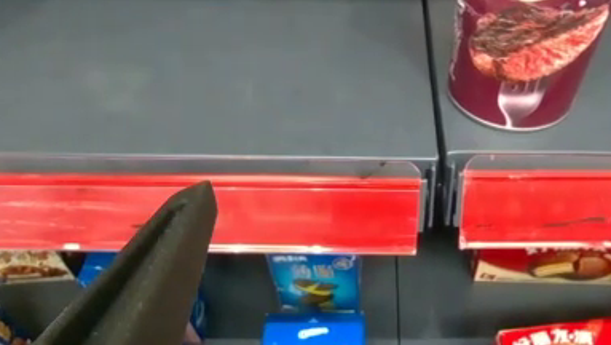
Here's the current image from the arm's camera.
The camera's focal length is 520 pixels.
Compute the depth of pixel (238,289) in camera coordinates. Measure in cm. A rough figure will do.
~66 centimeters
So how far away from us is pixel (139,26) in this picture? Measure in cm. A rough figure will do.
~33 centimeters
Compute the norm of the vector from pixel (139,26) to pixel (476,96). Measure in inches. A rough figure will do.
~8 inches
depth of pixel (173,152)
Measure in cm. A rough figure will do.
~27 centimeters
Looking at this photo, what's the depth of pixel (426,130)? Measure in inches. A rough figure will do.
~10 inches
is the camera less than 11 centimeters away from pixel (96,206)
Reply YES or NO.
NO
